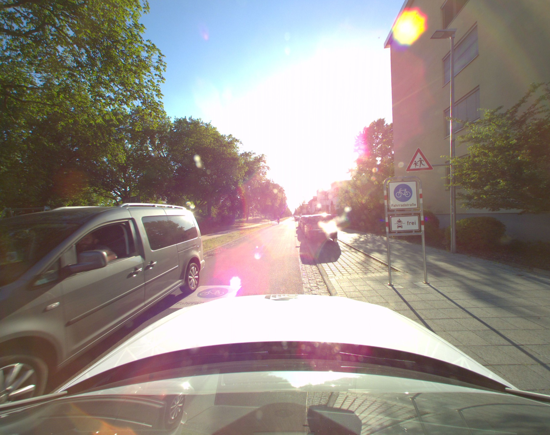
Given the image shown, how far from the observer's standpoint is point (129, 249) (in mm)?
3155

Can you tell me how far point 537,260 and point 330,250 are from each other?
5.69m

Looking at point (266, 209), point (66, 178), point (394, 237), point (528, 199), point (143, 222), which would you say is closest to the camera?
point (143, 222)

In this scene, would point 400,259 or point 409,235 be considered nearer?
point 400,259

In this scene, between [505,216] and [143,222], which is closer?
[143,222]

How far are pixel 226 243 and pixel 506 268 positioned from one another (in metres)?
11.7

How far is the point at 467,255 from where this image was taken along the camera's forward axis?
20.0 ft

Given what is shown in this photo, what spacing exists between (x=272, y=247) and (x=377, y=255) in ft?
16.8

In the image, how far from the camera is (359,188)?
18.1 m

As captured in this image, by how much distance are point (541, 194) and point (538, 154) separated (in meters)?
0.94

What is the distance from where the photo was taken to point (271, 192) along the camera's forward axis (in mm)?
44248

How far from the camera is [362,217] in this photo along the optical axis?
919 inches

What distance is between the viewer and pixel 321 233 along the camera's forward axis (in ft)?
37.3

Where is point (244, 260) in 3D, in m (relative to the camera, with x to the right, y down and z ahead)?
(-1.28, 1.61, 7.67)

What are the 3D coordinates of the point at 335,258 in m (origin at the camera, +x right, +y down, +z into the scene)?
(2.06, 1.51, 7.50)

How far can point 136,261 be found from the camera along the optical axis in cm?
277

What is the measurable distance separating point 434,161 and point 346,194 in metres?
9.22

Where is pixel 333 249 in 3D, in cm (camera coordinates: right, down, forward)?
(248, 150, 945)

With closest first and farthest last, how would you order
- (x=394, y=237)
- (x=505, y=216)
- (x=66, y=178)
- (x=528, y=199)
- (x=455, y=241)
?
(x=528, y=199)
(x=455, y=241)
(x=505, y=216)
(x=394, y=237)
(x=66, y=178)

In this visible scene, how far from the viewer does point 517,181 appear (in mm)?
4974

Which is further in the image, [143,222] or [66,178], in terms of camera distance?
[66,178]

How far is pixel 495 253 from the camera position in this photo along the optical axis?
19.1ft

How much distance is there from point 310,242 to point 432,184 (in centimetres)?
808
